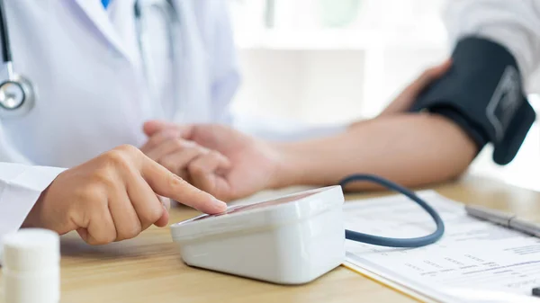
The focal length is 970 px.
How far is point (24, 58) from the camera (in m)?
0.916
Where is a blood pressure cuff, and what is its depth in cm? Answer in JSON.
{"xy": [482, 97], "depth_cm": 109.3}
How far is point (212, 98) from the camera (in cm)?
119.2
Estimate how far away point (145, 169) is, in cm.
77.3
